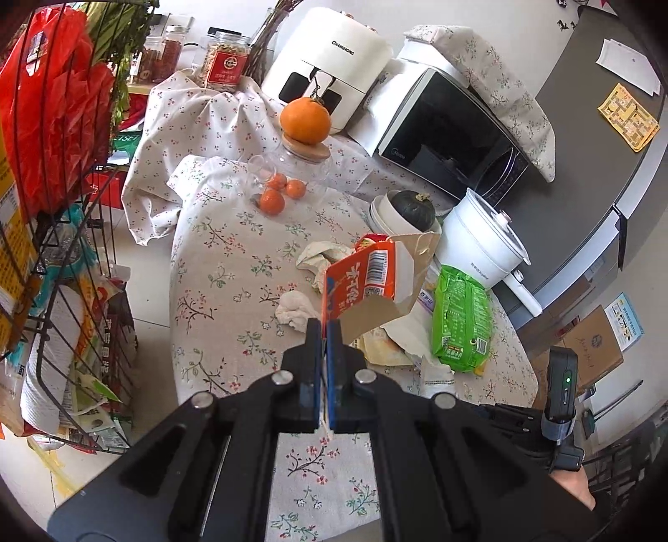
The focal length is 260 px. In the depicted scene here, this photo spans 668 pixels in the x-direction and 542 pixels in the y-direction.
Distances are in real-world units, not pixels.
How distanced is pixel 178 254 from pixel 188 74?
1.540 feet

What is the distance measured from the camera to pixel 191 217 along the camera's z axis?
341 mm

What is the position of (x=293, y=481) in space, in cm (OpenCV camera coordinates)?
(-2.8, 20.6, 17.4)

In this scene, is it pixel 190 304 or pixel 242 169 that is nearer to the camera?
pixel 190 304

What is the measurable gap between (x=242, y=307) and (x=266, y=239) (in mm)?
124

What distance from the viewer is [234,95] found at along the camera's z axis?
1.568 feet

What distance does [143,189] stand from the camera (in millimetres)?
500

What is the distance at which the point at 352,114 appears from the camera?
56.8 centimetres

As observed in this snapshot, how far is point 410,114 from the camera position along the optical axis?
44.9cm

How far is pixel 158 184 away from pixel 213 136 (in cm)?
18.4

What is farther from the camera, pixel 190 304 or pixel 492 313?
pixel 492 313

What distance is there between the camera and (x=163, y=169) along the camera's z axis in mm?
483

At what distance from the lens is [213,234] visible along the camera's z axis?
0.331m

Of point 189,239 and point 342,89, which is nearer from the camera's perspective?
point 189,239

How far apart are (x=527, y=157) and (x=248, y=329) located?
0.818 m

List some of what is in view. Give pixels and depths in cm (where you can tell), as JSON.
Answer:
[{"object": "microwave", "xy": [454, 138], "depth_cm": 50.1}, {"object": "flowered table", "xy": [225, 267], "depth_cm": 30.8}, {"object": "crumpled tissue", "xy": [296, 311], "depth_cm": 28.9}, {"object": "air fryer", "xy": [329, 62], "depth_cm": 42.2}, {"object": "wire rack", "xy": [62, 249]}, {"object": "torn orange cardboard box", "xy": [368, 284]}]

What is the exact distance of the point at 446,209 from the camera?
2.327 feet

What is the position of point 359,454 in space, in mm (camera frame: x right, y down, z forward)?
(40, 209, 220)
